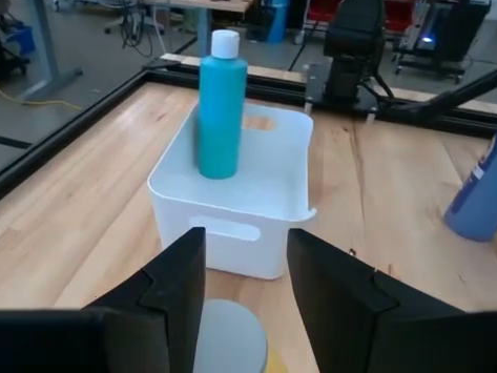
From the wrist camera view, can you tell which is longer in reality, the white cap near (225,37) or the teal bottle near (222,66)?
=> the teal bottle
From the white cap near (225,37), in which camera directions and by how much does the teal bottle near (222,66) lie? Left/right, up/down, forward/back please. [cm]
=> 0.3 cm to the left / 2.8 cm down / 0.4 cm forward
